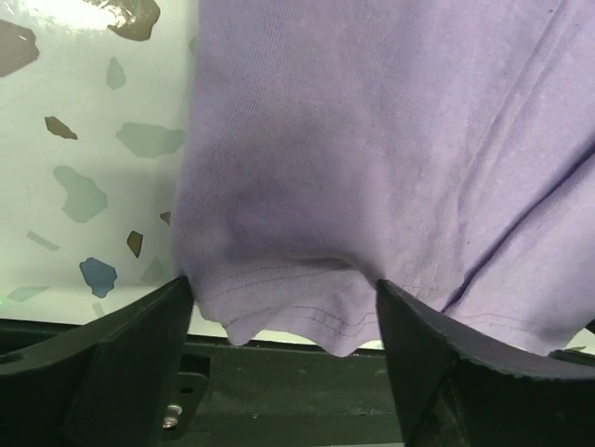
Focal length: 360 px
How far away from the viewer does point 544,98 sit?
Roughly 131 mm.
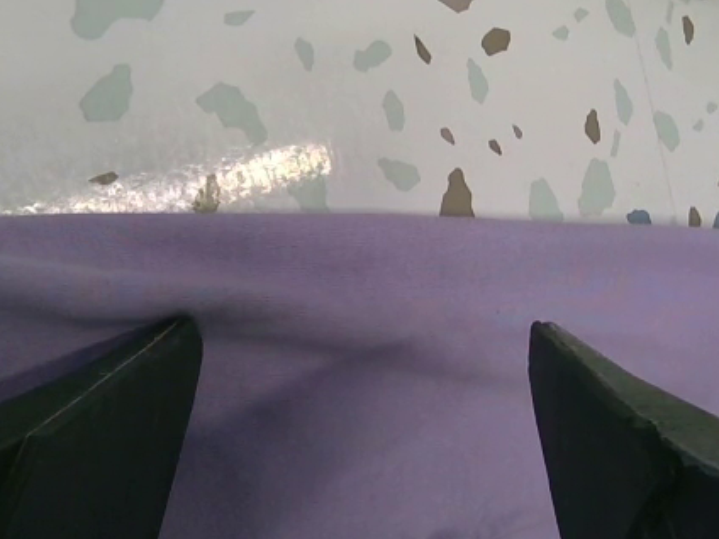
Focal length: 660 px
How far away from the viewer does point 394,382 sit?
Roughly 182 mm.
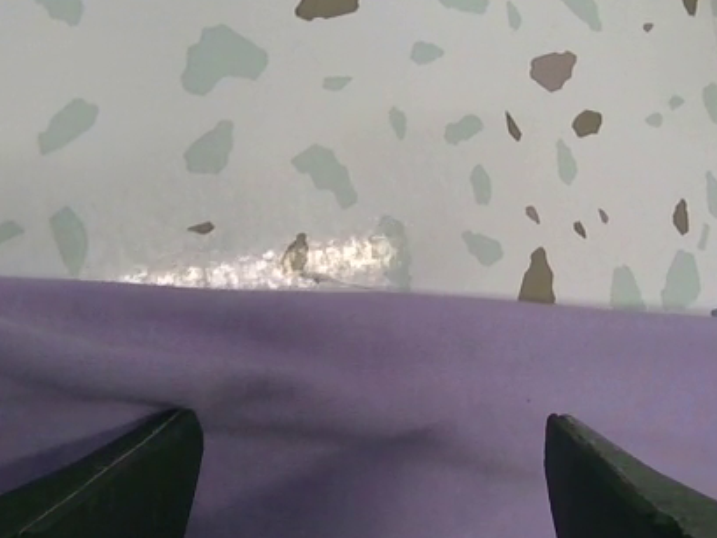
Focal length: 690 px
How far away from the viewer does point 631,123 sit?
Roughly 229 mm.
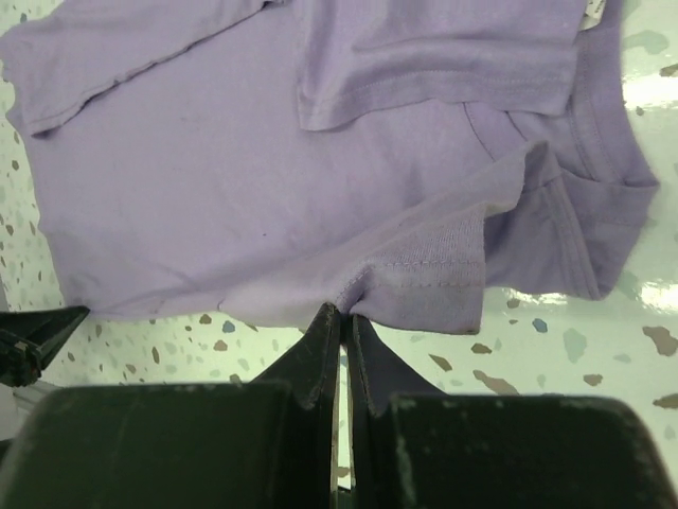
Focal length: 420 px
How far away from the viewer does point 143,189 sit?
Roughly 427 mm.
